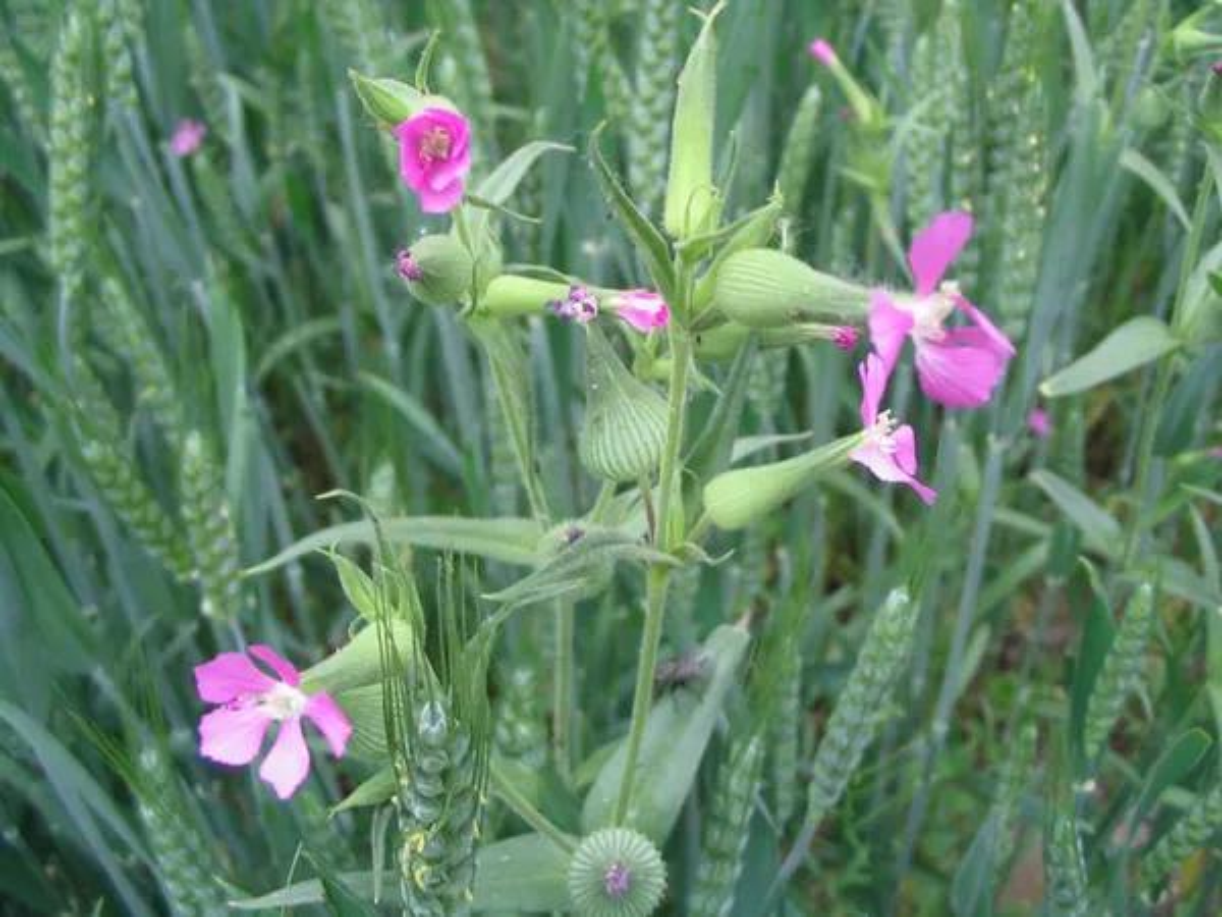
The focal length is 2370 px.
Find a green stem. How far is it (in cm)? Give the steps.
Pixel: (656, 573)
Edges: (620, 822), (685, 329)
Size in the image = √((685 − 620)² + (822 − 329)²) = 497 px
Actual size ≈ 7.8 cm
Distance = focal length × actual size ÷ size in the image = 2370 × 7.8 ÷ 497 = 37.2 cm
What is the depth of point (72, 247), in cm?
45.1
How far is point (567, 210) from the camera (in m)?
0.503
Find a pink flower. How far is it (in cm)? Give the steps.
Pixel: (925, 316)
Edges: (919, 233), (962, 406)
Size in the image = √((962 − 919)² + (406 − 233)²) = 178 px
Actual size ≈ 2.6 cm
Distance = focal length × actual size ÷ size in the image = 2370 × 2.6 ÷ 178 = 34.6 cm
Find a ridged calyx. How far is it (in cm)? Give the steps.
Pixel: (783, 292)
Edges: (715, 282), (868, 302)
Size in the image = √((868 − 715)² + (302 − 282)²) = 154 px
Actual size ≈ 2.2 cm
Distance = focal length × actual size ÷ size in the image = 2370 × 2.2 ÷ 154 = 33.9 cm
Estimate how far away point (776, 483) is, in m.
0.361
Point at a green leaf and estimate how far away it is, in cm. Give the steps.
Pixel: (424, 536)
Edges: (247, 571), (540, 534)
Size in the image = √((540 − 247)² + (571 − 534)²) = 295 px
Actual size ≈ 5.0 cm
Distance = focal length × actual size ÷ size in the image = 2370 × 5.0 ÷ 295 = 40.2 cm
